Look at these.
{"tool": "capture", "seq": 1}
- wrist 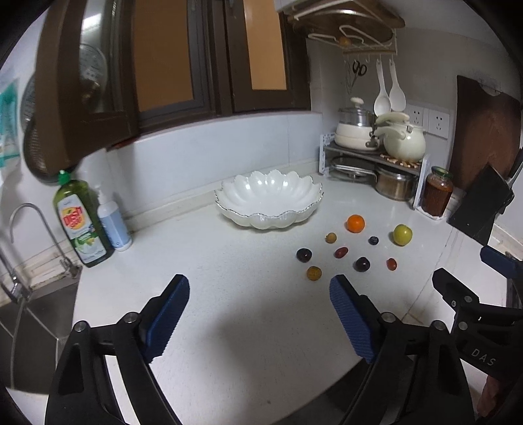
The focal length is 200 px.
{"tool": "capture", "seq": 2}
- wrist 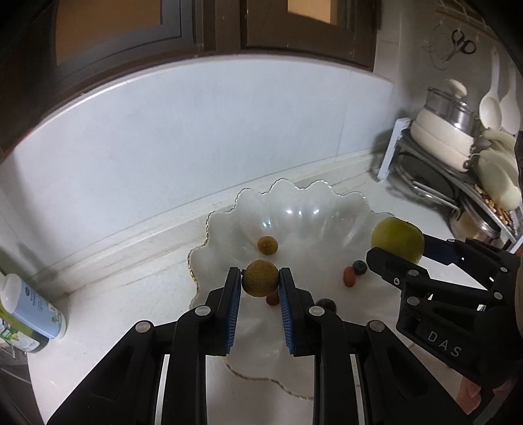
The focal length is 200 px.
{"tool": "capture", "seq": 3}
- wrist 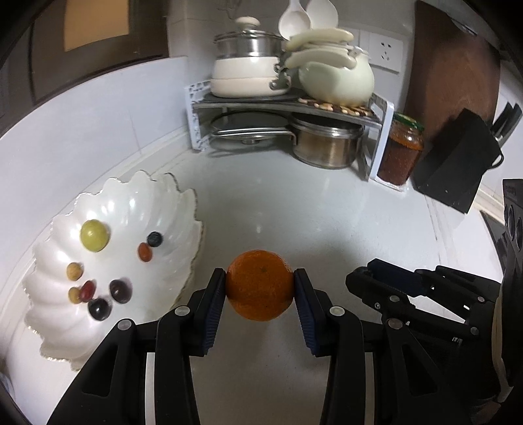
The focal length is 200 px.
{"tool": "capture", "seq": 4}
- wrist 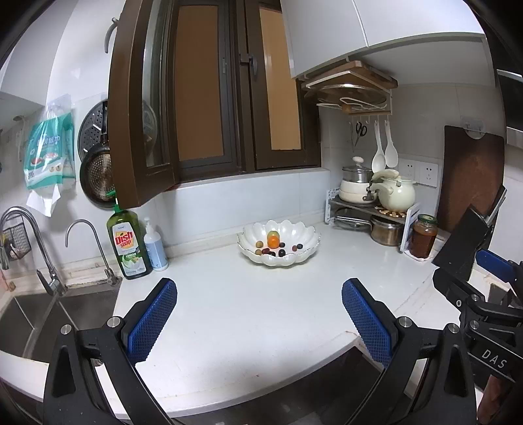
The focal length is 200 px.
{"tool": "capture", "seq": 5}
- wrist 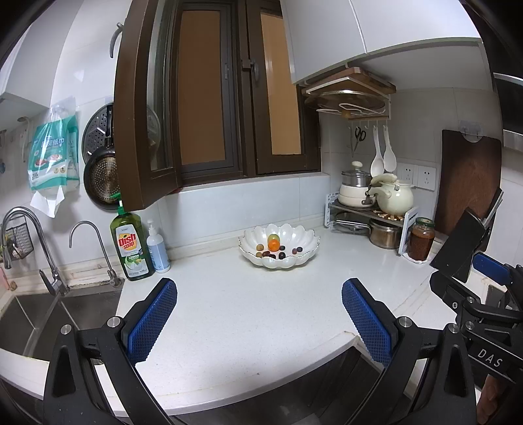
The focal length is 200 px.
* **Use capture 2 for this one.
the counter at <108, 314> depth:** 8.2 inches
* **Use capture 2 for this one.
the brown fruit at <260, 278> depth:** 4.3 inches
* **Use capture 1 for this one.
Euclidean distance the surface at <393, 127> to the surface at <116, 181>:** 31.3 inches
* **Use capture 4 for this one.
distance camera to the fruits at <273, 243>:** 28.1 inches
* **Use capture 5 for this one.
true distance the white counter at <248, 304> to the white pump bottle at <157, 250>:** 13.5 inches
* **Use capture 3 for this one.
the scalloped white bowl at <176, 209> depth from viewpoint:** 9.4 inches
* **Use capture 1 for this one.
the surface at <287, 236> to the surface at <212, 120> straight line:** 16.5 inches
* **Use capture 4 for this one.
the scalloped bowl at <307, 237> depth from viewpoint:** 28.0 inches
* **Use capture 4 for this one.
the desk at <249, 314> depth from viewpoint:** 16.9 inches
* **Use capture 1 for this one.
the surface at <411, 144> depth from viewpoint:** 17.6 inches
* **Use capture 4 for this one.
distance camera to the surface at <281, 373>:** 10.9 inches
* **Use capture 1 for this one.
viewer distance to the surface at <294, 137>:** 26.9 inches
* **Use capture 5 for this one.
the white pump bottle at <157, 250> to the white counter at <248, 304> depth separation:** 4.5 inches
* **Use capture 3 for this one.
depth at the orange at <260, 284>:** 4.1 inches
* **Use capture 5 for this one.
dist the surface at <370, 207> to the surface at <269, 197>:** 16.8 inches
